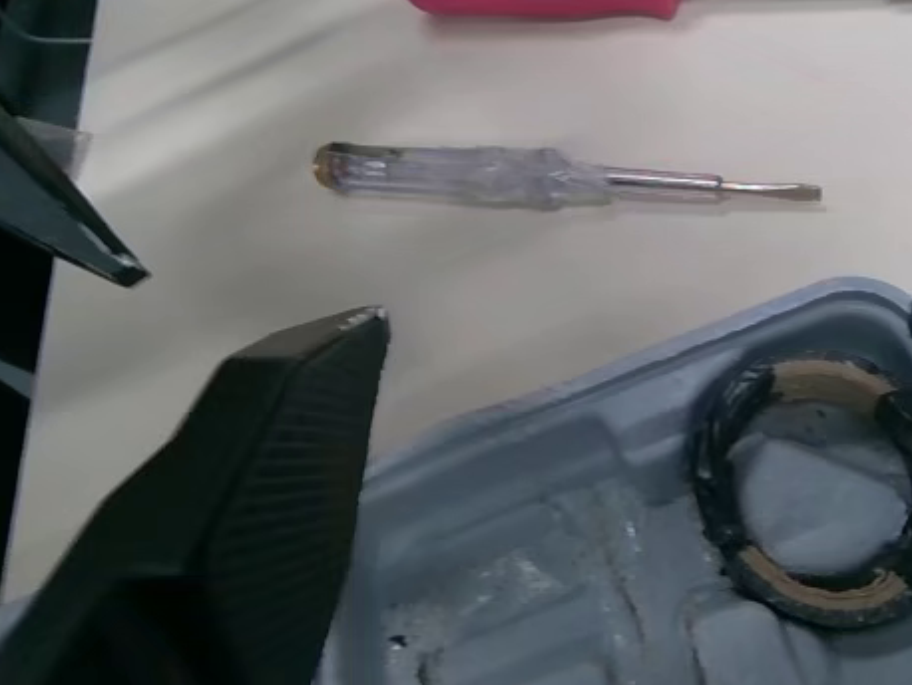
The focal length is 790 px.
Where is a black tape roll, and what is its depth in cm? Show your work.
Location: (865, 596)
Edges: (788, 359), (865, 625)
Size in pixels = sqrt((865 - 788)**2 + (625 - 359)**2) = 277 px
True size ~ 4.3 cm
Distance = focal length * true size / size in pixels = 790 * 4.3 / 277 = 12.3 cm
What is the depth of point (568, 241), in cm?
19.4
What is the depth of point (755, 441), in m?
0.14
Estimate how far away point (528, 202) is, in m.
0.20
